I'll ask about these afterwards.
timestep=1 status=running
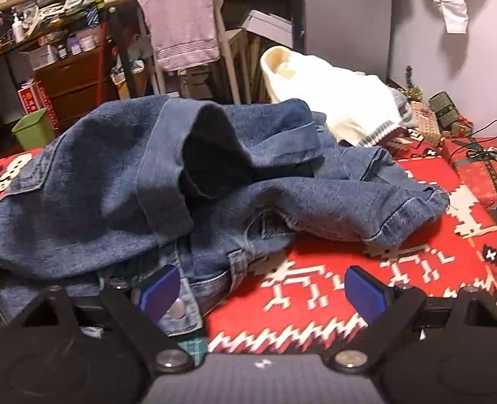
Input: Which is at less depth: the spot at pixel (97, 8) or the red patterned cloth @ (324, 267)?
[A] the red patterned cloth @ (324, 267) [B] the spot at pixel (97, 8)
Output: A
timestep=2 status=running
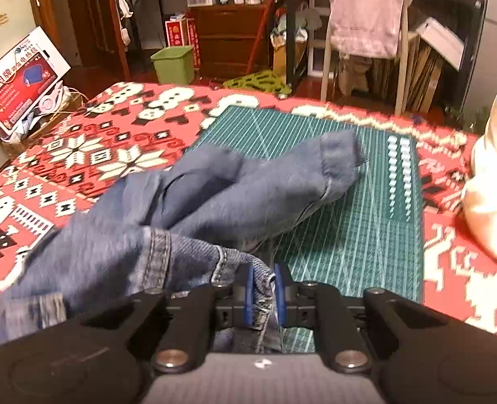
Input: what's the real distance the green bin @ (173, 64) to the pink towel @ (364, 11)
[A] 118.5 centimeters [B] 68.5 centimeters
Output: A
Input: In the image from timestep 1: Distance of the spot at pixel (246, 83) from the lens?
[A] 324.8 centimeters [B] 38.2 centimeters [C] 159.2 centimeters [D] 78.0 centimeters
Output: C
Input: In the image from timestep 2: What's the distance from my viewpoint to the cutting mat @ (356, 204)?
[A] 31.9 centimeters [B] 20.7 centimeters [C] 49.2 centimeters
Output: A
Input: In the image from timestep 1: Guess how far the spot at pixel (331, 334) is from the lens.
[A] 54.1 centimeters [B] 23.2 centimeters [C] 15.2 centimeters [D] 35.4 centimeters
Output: B
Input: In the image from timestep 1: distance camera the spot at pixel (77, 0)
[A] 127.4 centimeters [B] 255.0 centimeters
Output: A
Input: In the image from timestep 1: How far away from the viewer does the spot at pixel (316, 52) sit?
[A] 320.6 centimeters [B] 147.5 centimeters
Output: B
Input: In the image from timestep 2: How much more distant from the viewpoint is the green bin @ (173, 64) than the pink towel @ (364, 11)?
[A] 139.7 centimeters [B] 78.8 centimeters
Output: B
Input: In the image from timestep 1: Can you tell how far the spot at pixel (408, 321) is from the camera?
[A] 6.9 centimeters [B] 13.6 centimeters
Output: A
